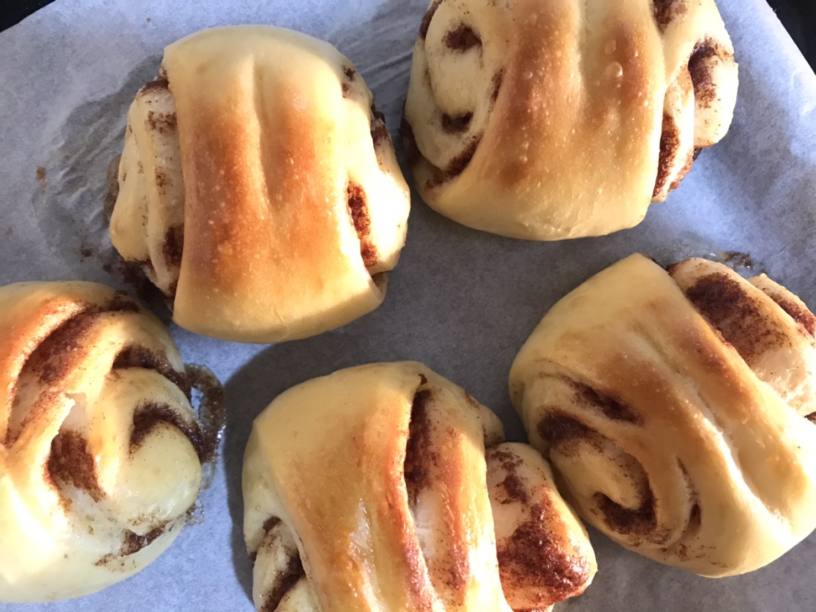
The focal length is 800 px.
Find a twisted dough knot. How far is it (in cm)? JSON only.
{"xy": [260, 185], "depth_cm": 22.2}
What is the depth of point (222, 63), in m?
0.22
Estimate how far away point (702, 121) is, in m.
0.25
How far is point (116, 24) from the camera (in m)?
0.27
